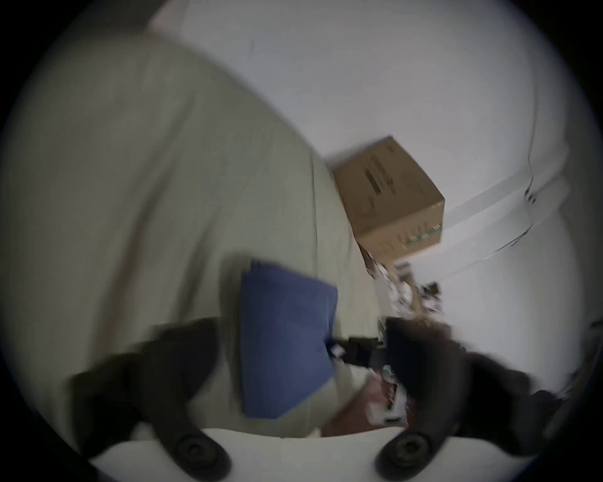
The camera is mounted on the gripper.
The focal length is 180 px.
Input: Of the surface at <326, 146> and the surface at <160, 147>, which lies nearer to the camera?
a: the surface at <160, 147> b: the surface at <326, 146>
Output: a: the surface at <160, 147>
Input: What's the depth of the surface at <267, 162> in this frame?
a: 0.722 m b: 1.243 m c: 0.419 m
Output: c: 0.419 m
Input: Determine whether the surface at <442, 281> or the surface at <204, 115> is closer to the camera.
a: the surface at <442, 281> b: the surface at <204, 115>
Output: b: the surface at <204, 115>
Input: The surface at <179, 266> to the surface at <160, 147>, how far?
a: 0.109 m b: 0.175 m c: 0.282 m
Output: b: 0.175 m
